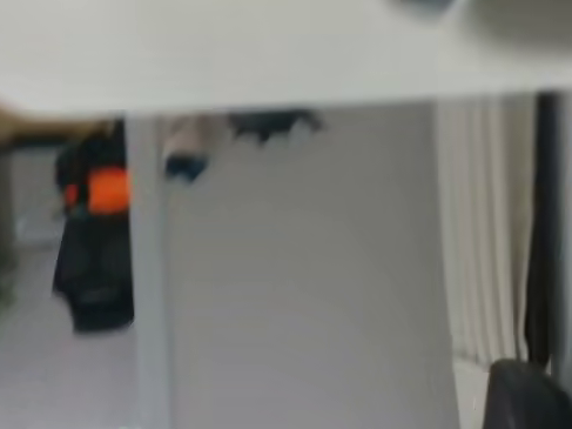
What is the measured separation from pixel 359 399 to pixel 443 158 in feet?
1.644

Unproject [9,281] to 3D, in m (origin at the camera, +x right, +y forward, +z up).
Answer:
(-1.495, 3.936, -0.366)

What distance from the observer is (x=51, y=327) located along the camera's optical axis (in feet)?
12.758

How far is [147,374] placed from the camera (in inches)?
57.53

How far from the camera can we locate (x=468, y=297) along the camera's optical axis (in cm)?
118.0

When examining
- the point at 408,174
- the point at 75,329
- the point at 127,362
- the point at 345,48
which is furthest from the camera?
the point at 127,362

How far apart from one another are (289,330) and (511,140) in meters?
0.581

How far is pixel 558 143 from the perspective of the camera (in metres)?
1.089

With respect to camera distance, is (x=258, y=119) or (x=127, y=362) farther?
(x=127, y=362)

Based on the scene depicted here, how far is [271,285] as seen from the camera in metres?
1.440

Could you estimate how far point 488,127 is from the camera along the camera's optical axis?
1.130 m

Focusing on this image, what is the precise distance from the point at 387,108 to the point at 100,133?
83.18 inches

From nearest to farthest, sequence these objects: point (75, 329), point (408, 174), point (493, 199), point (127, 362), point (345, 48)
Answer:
point (345, 48)
point (493, 199)
point (408, 174)
point (75, 329)
point (127, 362)

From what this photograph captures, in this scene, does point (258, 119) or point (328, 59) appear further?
point (258, 119)

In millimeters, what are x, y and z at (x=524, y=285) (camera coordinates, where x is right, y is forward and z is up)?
(362, 1089, -107)

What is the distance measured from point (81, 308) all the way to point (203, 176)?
81.00 inches

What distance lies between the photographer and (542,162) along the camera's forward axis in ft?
3.686

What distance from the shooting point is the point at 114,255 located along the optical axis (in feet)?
10.759

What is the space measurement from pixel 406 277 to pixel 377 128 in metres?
0.300

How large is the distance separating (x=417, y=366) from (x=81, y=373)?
2.868 m

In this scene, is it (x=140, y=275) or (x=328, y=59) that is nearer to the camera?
(x=328, y=59)

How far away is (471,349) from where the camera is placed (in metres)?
1.175

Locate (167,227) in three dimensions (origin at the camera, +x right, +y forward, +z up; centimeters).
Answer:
(-24.3, 147.6, -2.7)
